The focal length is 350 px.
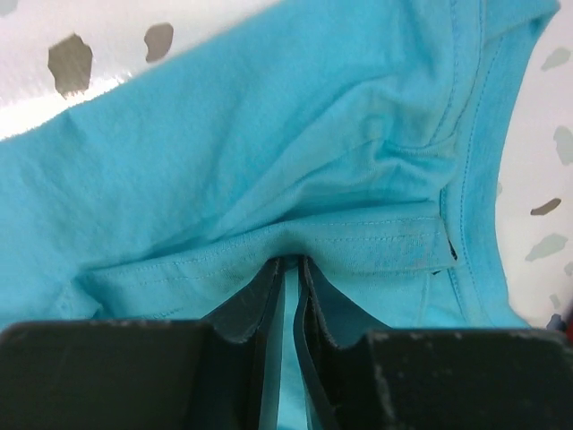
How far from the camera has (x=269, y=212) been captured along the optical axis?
0.465 feet

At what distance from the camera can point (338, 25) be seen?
0.398 feet

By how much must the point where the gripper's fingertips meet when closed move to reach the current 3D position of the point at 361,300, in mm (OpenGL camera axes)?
(32, -19, -13)

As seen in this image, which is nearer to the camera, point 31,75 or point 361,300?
point 31,75

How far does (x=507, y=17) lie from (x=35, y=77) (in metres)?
0.17

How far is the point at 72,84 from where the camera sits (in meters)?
0.12

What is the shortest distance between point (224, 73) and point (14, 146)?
8.0 centimetres

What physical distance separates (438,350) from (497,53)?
0.14m

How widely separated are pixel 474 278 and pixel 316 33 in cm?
12.9

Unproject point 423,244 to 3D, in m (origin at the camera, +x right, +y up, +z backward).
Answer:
(0.055, -0.010, -0.150)

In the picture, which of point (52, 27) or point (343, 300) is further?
point (52, 27)

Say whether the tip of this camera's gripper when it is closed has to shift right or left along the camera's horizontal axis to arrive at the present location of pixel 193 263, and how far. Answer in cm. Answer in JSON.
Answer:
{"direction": "left", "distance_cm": 4.0}

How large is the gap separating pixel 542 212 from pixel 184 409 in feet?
0.59

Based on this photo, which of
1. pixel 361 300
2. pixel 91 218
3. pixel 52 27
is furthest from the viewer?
pixel 361 300

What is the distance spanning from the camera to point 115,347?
0.03 metres

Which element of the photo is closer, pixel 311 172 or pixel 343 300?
pixel 343 300

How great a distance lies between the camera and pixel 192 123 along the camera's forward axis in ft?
0.42

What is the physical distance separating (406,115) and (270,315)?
88 millimetres

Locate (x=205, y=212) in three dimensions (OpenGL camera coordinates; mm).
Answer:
(-36, 3, -143)

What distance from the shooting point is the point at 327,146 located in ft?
0.44

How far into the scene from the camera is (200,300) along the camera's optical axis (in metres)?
0.15

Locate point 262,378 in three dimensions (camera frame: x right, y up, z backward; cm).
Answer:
(-0.6, -3.3, -7.3)

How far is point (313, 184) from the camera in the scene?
138 mm

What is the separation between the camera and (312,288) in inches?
4.06

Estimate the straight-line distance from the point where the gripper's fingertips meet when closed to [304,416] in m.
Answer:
0.09

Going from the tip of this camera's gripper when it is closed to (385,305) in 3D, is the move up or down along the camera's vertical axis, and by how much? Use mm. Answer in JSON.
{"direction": "down", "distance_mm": 22}

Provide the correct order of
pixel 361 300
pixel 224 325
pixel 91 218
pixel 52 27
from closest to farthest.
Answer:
pixel 224 325 < pixel 52 27 < pixel 91 218 < pixel 361 300
